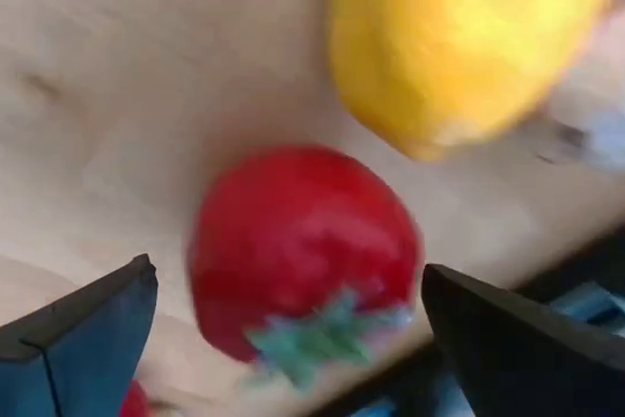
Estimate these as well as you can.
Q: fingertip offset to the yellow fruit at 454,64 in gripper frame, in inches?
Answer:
1.0 right, 2.2 up, 0.8 back
